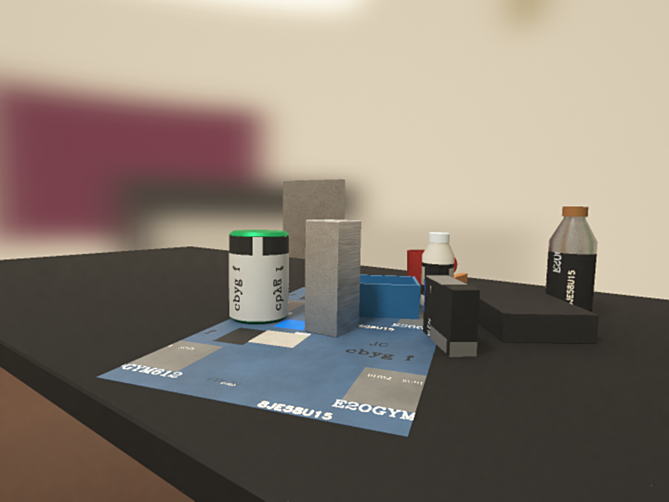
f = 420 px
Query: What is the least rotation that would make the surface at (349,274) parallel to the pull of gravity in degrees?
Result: 0°
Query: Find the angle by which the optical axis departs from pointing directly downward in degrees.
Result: 84°
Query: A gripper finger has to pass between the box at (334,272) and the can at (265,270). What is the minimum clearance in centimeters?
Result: 4.6 cm
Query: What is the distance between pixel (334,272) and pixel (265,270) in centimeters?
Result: 9.3 cm
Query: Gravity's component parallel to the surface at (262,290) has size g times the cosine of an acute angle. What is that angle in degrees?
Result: 0°
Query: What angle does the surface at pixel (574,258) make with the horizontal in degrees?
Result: 90°
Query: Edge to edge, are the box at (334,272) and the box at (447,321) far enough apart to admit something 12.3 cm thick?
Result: Nope
